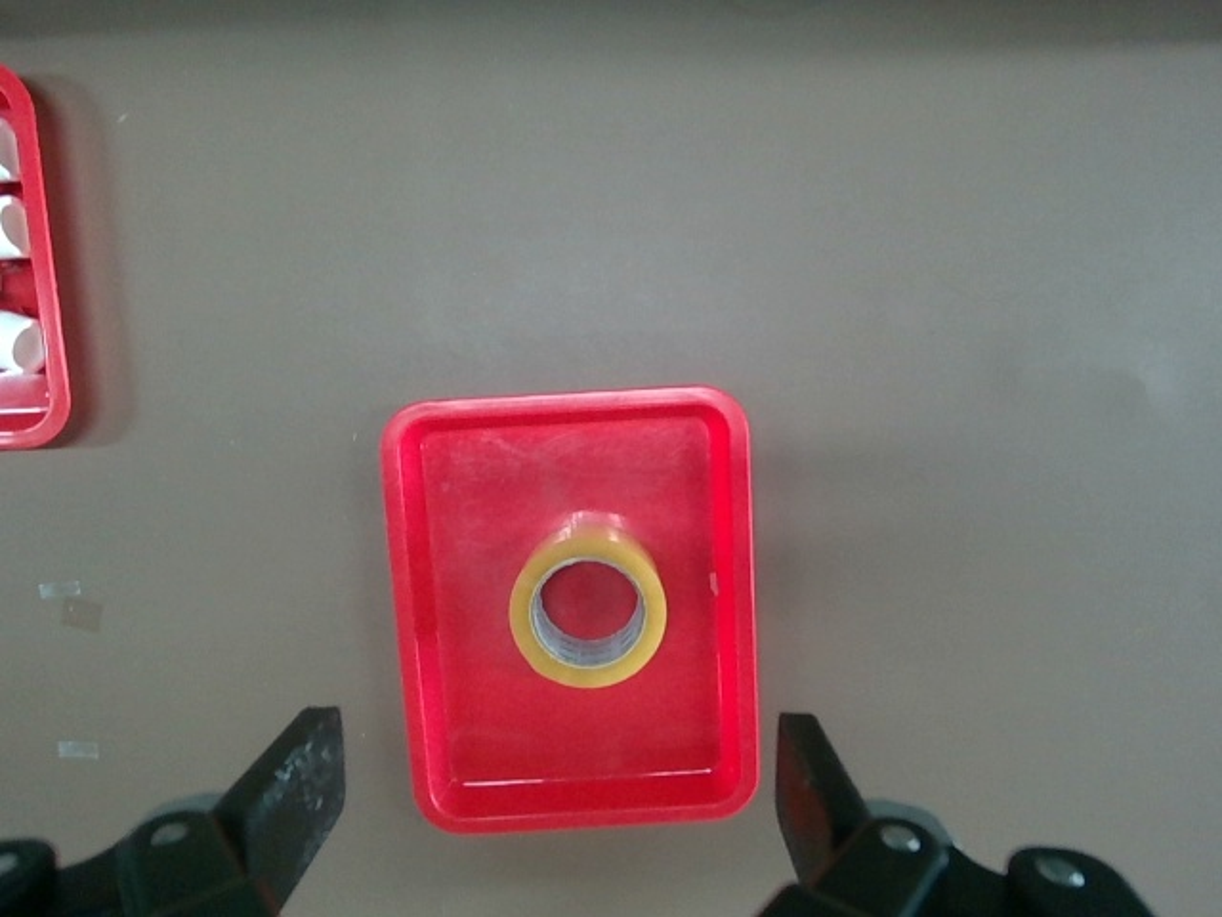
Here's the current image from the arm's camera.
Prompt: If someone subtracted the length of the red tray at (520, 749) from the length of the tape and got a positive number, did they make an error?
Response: yes

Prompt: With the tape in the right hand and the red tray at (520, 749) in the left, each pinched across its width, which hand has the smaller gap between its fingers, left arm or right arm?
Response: right arm

